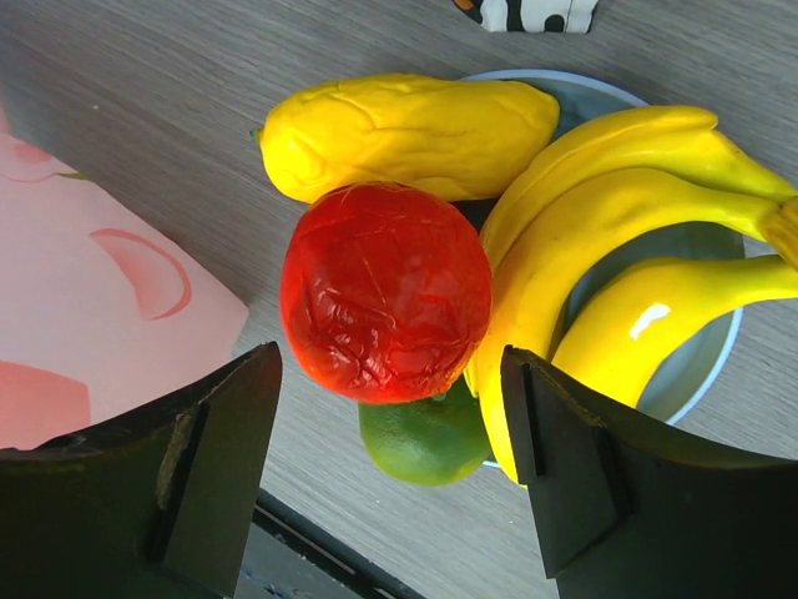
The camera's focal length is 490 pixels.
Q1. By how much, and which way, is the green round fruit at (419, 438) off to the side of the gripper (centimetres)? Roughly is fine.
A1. 1 to the right

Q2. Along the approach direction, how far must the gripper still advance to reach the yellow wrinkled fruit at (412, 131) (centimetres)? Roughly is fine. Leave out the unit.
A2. 8

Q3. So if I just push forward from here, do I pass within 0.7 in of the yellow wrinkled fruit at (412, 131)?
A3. No.

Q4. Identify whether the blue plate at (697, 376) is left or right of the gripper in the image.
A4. right

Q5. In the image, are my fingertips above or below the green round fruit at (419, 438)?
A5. Above.

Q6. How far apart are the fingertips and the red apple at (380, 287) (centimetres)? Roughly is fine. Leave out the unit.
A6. 2

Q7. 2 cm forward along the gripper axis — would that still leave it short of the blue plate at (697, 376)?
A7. Yes.

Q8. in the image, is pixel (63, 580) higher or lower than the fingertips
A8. Lower.

